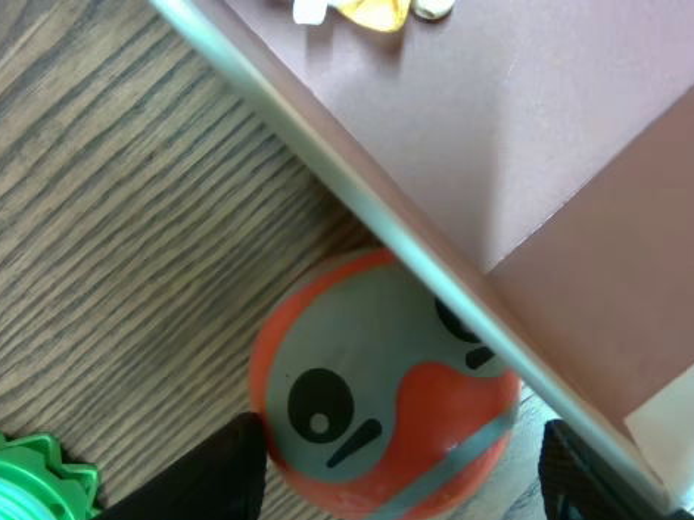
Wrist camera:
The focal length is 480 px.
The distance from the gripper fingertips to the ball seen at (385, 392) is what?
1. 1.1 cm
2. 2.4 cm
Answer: 1
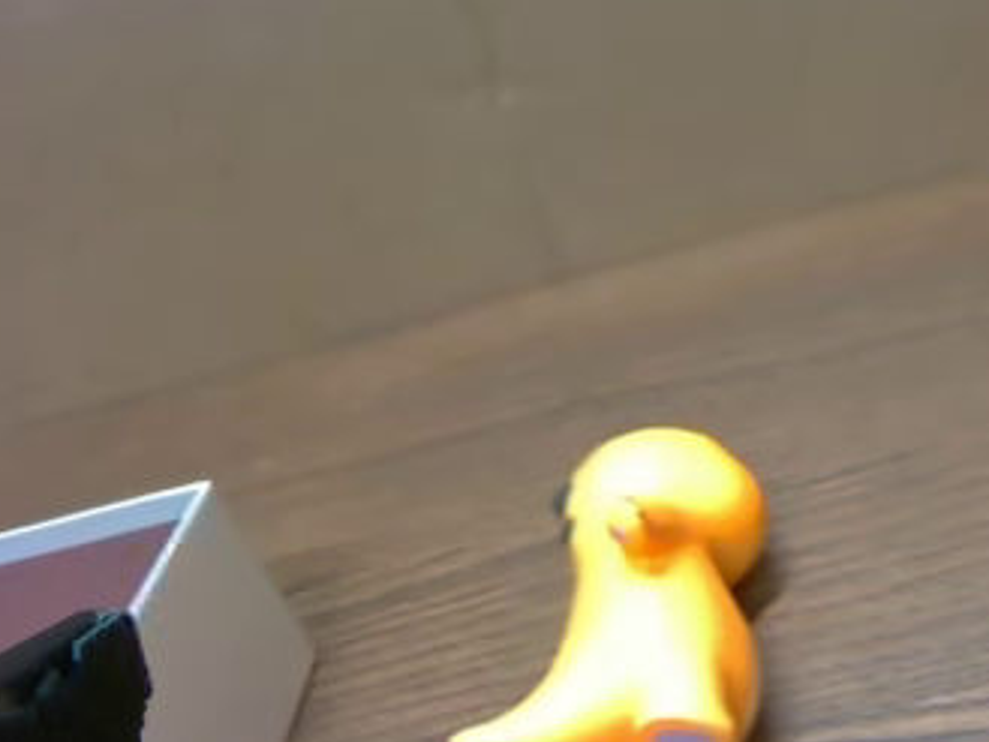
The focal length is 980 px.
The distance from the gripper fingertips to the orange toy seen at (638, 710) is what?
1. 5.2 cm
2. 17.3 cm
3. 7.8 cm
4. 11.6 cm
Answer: 2
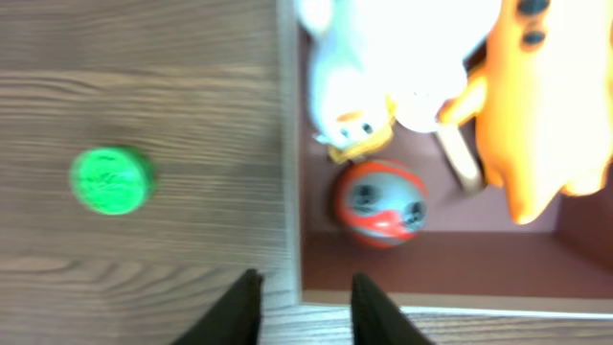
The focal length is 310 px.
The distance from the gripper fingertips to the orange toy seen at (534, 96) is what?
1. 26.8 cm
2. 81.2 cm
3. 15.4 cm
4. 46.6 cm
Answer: 3
